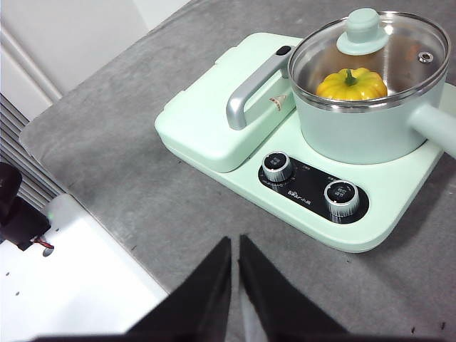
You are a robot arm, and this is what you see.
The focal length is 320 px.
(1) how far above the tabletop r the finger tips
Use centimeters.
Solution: 24.8 centimeters
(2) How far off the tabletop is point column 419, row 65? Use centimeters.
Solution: 13.2 centimeters
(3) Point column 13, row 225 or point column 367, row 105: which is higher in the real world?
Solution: point column 367, row 105
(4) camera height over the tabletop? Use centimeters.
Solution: 35.7 centimeters
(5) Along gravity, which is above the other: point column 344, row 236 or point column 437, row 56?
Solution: point column 437, row 56
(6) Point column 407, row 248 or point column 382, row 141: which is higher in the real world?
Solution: point column 382, row 141
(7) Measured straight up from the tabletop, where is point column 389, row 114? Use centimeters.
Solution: 12.6 centimeters
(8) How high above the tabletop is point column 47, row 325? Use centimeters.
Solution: 0.0 centimeters
